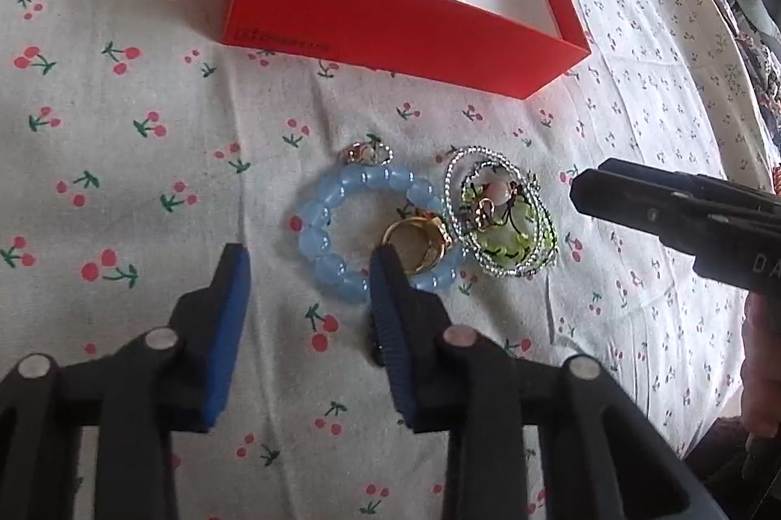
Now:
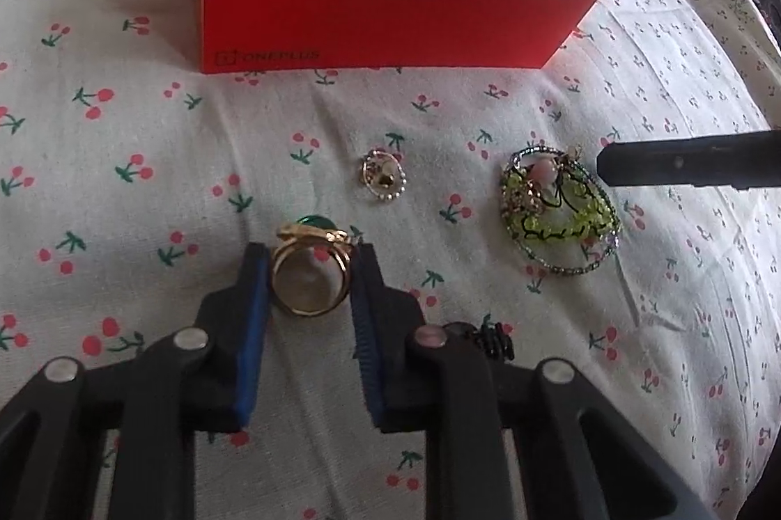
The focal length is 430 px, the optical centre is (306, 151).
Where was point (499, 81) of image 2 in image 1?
[479, 104]
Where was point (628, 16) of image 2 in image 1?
[619, 62]
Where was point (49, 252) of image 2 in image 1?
[65, 185]
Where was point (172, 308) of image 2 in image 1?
[166, 247]
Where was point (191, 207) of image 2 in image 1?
[195, 163]
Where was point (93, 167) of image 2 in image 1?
[114, 117]
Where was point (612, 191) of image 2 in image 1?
[558, 222]
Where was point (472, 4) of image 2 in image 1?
[470, 35]
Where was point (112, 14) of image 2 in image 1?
out of view
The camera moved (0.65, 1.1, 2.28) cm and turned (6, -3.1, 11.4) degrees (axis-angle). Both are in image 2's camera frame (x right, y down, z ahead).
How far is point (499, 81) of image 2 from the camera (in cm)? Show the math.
Match in image 1: (479, 104)
Lens distortion: too large to triangulate
Estimated depth: about 18.8 cm
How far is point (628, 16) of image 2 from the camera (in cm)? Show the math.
Match in image 1: (619, 62)
Lens distortion: too large to triangulate
Estimated depth: about 26.4 cm
